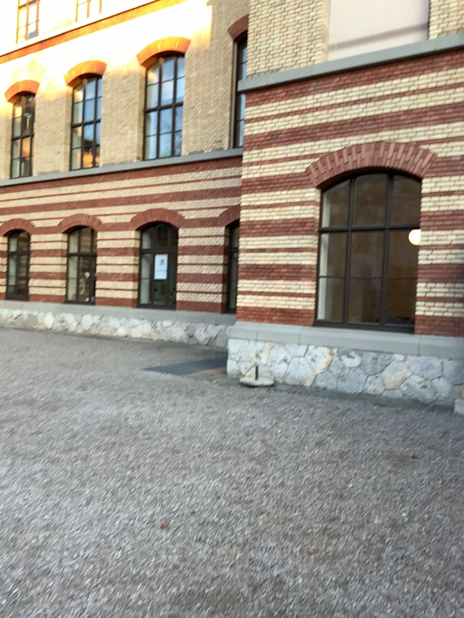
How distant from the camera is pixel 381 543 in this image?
3.24m

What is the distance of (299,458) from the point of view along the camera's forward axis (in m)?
4.56

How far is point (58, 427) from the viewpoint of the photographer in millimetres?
4891

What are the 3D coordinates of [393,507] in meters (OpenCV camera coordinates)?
(1.19, 1.50, 3.76)

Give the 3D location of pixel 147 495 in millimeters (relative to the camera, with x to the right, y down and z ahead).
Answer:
(-624, 1439, 3828)

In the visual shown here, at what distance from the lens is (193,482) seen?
407cm

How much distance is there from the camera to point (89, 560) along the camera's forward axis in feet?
9.78

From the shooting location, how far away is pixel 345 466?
4.43 m

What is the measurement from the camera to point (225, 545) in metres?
3.17

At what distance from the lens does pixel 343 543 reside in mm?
3236

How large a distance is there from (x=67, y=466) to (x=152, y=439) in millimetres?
851

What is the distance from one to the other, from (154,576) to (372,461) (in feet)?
7.78

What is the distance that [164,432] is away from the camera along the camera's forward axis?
16.3ft

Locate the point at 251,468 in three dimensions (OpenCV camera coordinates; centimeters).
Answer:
(17, 141, 436)
